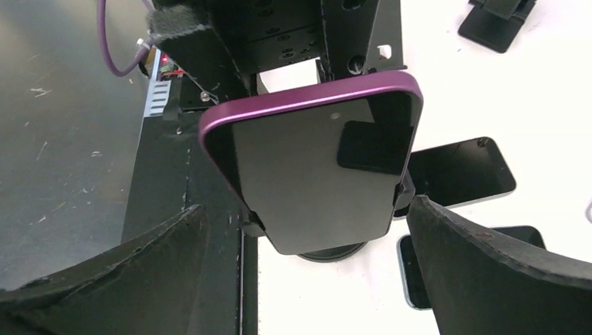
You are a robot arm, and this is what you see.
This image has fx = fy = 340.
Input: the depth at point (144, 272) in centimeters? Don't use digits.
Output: eight centimetres
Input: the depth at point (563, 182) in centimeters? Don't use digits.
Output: thirty-six centimetres
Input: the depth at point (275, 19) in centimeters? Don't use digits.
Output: thirteen centimetres
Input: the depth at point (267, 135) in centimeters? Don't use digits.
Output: eleven centimetres
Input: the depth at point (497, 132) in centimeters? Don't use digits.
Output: thirty-nine centimetres
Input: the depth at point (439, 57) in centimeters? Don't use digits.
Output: forty-five centimetres
